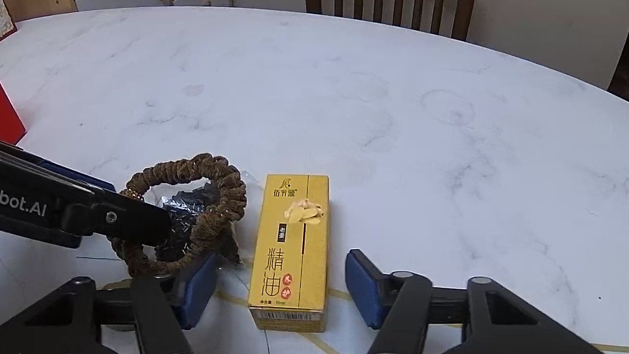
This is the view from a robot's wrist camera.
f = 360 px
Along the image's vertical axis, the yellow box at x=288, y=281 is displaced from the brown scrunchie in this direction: down.
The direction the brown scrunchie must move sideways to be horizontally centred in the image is right.
